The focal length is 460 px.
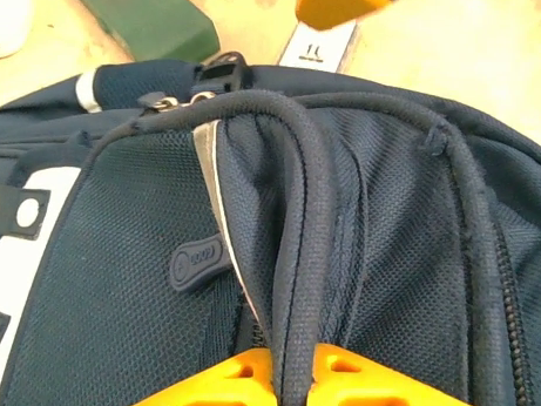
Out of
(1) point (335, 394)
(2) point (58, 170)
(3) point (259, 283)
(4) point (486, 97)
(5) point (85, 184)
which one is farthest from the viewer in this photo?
(4) point (486, 97)

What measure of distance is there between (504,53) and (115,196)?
32.9 centimetres

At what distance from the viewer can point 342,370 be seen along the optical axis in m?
0.08

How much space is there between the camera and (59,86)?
0.29 m

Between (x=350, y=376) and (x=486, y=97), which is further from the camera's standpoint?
(x=486, y=97)

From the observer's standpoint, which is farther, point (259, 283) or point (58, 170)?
point (58, 170)

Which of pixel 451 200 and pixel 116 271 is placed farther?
pixel 116 271

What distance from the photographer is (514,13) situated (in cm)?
37.4

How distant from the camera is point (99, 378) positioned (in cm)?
13.8

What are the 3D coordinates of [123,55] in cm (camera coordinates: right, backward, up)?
(-13.1, -41.2, 13.2)

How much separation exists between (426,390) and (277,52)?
1.166 feet

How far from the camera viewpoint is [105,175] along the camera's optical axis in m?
0.17

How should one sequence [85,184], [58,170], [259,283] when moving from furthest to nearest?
[58,170]
[85,184]
[259,283]

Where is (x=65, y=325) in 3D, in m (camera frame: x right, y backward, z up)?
(-0.068, -0.154, -0.041)

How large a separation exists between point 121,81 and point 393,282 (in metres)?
0.22

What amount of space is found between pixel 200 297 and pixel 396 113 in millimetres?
76

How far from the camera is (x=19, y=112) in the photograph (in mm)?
301

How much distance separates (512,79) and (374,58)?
0.11m

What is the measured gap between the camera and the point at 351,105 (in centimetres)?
13.4

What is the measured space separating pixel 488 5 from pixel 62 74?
378 mm

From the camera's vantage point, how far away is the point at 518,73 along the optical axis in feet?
1.12

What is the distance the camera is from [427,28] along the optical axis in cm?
37.8

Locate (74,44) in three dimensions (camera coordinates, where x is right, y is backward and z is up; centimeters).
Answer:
(-18.3, -43.0, 14.9)
